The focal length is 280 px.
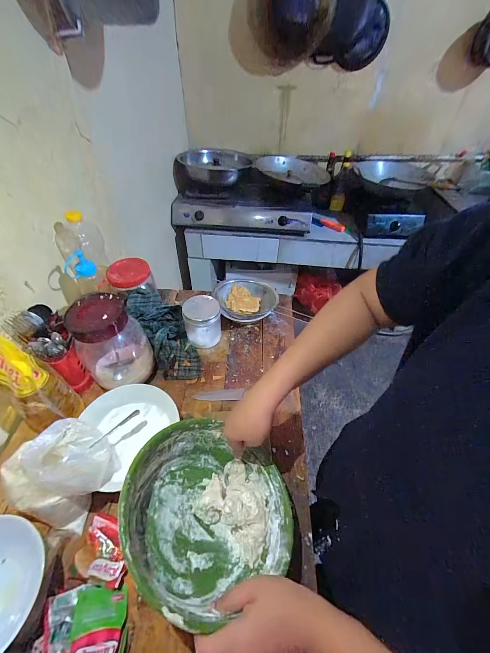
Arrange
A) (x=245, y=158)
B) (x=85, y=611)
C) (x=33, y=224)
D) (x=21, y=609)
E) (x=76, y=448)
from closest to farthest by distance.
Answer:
(x=21, y=609) → (x=85, y=611) → (x=76, y=448) → (x=33, y=224) → (x=245, y=158)

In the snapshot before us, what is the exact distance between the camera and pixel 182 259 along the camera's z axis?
5.751 feet

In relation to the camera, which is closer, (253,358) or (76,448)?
(76,448)

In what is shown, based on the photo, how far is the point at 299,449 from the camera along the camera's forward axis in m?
0.546

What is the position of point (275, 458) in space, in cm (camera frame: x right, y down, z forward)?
(5.9, 25.4, 53.1)

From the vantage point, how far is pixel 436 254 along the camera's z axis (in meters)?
1.595

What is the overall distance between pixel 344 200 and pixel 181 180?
2.971 ft

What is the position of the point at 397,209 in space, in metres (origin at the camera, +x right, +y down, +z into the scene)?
(0.844, -0.646, 1.528)

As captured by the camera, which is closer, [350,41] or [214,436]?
[214,436]

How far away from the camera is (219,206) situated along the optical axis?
143.0 cm

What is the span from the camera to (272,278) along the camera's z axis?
69.57 inches

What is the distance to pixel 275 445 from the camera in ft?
1.791

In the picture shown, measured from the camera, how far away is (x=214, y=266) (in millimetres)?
1628

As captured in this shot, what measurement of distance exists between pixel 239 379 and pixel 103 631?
17.02 inches

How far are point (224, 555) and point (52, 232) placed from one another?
2.484ft

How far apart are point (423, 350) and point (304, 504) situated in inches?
66.76

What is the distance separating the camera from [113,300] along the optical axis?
1.746ft

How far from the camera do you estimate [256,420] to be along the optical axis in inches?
15.46

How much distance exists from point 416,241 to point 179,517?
171.8cm

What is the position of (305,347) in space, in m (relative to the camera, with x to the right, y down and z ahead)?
(0.086, 0.030, 0.391)

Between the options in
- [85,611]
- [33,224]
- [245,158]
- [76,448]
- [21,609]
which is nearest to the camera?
[21,609]

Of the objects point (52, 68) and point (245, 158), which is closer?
point (52, 68)

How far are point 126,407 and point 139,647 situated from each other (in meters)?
0.348
